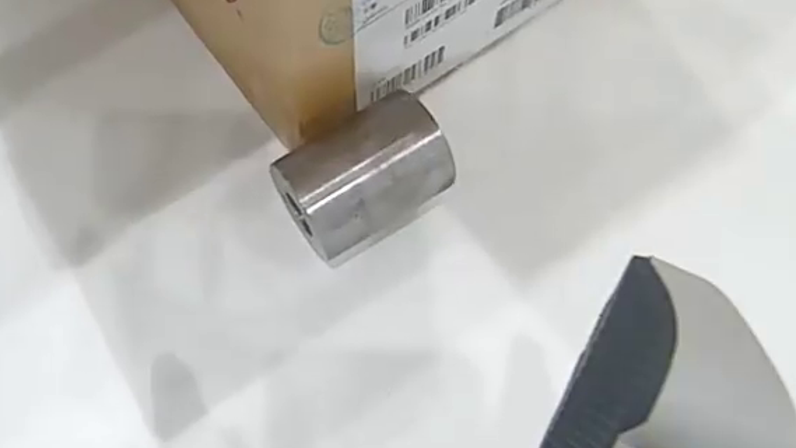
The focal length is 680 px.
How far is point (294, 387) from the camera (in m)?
0.231
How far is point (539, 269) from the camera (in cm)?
23.4
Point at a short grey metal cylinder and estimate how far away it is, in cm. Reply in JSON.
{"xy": [358, 184], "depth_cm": 22.5}
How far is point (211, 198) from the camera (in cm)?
26.0
